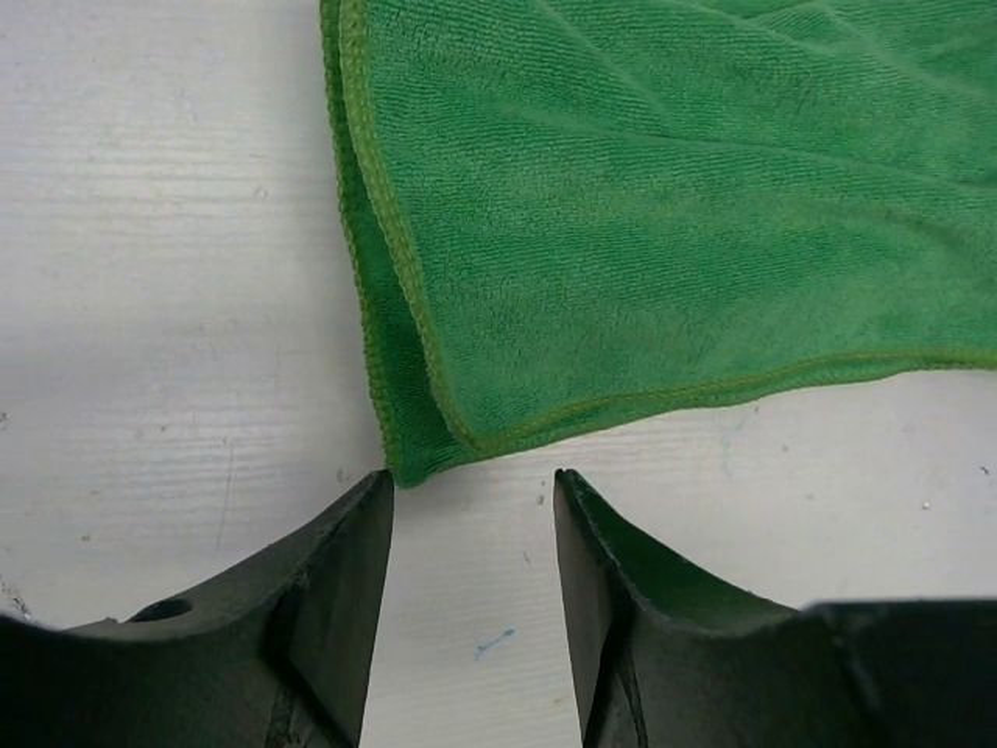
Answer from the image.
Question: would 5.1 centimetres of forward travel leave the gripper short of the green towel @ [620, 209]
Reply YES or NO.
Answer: YES

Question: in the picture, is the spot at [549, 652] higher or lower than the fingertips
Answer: Lower

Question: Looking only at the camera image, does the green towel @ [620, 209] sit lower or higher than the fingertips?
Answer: Higher

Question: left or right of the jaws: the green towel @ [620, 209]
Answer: Right

